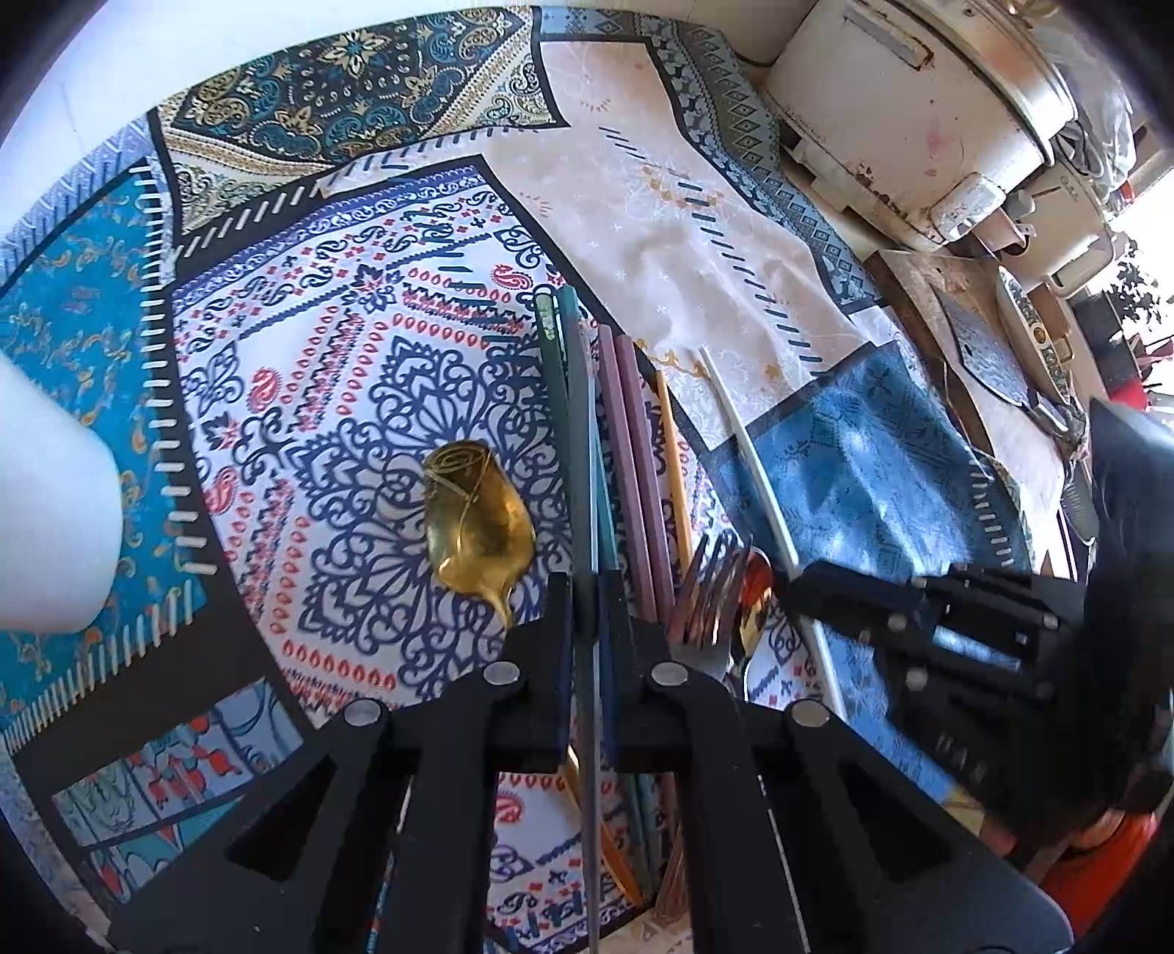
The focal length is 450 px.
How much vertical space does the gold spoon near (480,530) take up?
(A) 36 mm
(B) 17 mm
(B)

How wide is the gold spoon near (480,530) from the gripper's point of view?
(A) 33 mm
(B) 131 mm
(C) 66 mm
(A)

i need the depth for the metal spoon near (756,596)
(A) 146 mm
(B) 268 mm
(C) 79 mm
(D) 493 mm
(A)

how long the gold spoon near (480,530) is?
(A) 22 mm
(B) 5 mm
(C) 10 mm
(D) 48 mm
(D)

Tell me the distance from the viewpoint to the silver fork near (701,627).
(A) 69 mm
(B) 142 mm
(B)

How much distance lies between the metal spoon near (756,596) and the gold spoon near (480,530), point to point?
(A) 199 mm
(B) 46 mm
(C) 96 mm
(C)

